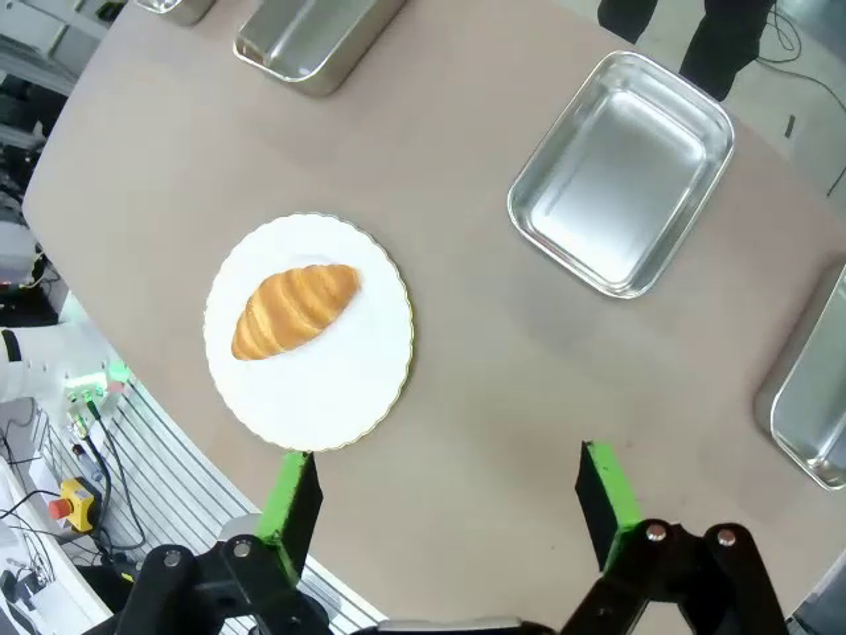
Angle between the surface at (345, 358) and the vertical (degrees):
84
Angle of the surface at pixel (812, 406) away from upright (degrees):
89
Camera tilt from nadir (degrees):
13
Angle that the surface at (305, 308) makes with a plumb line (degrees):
71
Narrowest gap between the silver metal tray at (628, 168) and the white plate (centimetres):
11
